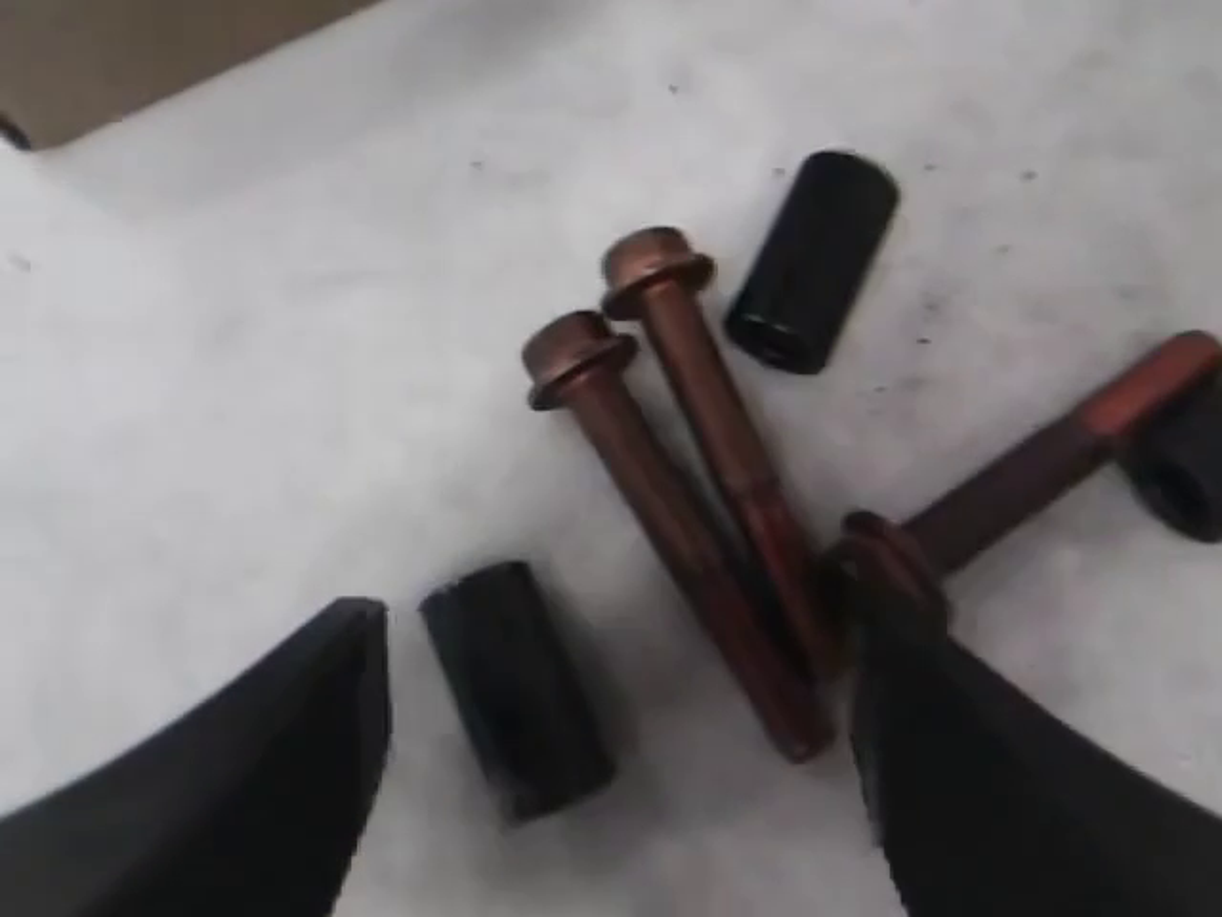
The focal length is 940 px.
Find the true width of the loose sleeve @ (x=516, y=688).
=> 0.018 m.
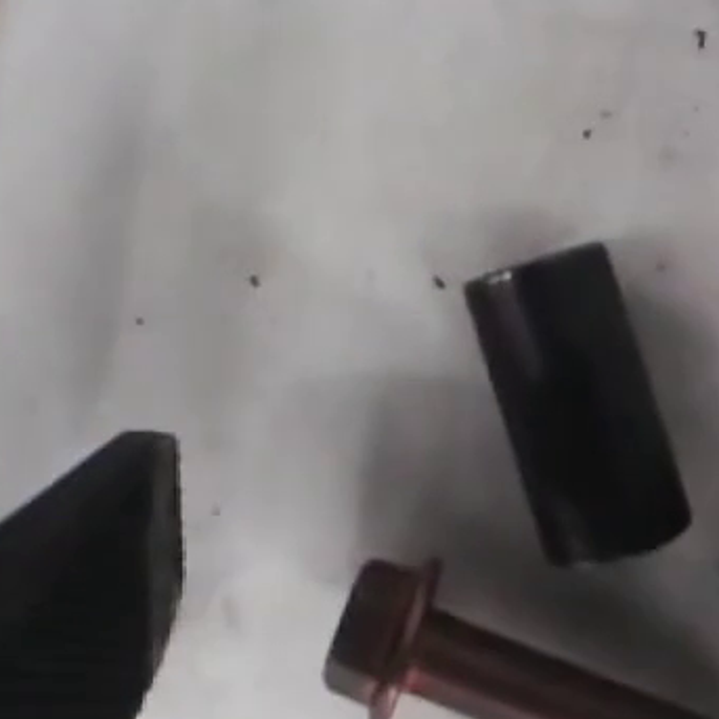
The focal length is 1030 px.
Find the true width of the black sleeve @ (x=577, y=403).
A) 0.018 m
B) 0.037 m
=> A
